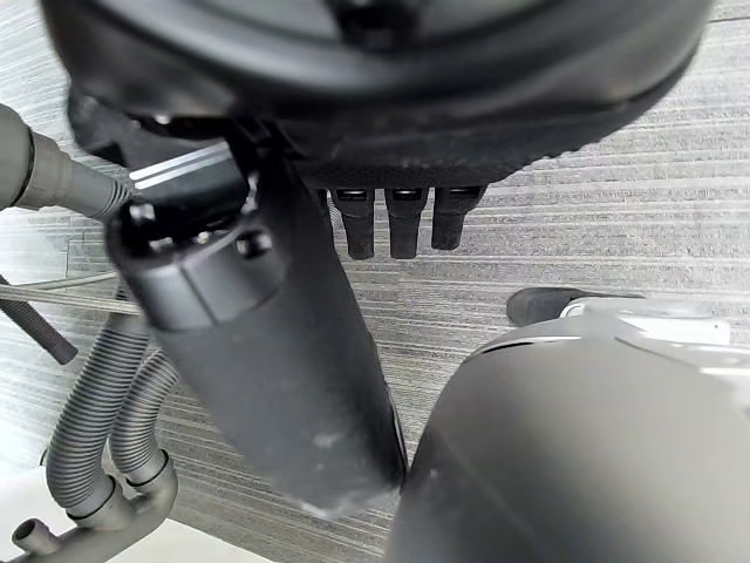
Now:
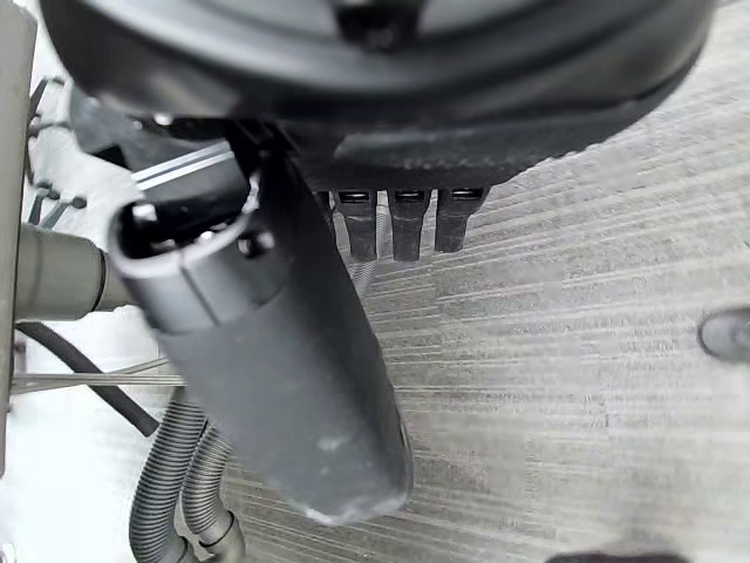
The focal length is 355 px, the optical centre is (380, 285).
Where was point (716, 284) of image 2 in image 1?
[654, 281]
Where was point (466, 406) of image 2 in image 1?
[412, 362]
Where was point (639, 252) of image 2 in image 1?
[596, 242]
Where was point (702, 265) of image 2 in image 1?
[646, 263]
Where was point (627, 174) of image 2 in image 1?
[602, 164]
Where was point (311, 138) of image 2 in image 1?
on the gripper
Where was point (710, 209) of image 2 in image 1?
[666, 212]
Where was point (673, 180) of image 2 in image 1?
[640, 178]
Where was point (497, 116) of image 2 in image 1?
on the gripper
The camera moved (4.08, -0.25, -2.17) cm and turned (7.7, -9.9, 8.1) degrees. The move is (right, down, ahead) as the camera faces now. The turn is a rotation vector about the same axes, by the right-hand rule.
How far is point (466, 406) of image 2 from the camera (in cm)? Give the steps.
Same point in image 1: (412, 362)
Lens distortion: small
Corrected for the turn = (412, 362) rotated by (-7.7, 9.9, -8.1) degrees = (493, 407)
Disparity in x = 493 - 466 = 27 px
Pixels from centre = 493 - 380 = 113 px
Depth = (focal length * move right - pixels from centre * move ahead) / disparity = (355 * 4.08 - 113 * (-2.17)) / 27 = (1448.4 - (-245.21)) / 27 = 1693.61 / 27 = 62.7 cm
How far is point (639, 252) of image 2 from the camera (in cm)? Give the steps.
Same point in image 1: (596, 242)
Lens distortion: small
Corrected for the turn = (596, 242) rotated by (-7.7, 9.9, -8.1) degrees = (681, 249)
Disparity in x = 681 - 639 = 42 px
Pixels from centre = 681 - 380 = 301 px
Depth = (focal length * move right - pixels from centre * move ahead) / disparity = (355 * 4.08 - 301 * (-2.17)) / 42 = (1448.4 - (-653.17)) / 42 = 2101.57 / 42 = 50.0 cm
